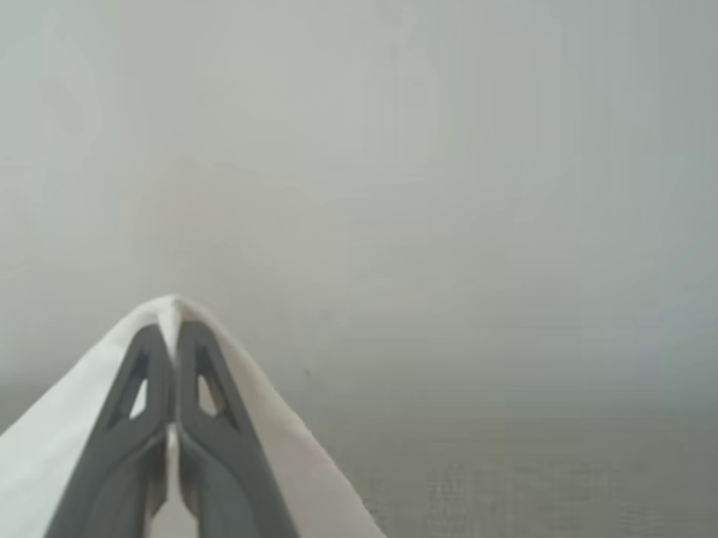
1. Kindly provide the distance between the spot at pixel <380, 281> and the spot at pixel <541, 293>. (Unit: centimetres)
12 centimetres
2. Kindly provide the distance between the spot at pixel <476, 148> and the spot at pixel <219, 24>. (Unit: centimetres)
20 centimetres
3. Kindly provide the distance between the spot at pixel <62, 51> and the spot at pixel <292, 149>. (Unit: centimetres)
20 centimetres
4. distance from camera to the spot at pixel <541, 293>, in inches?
20 inches
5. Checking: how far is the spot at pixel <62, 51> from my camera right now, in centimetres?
44 centimetres
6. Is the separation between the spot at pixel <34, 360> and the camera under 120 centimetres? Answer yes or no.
yes
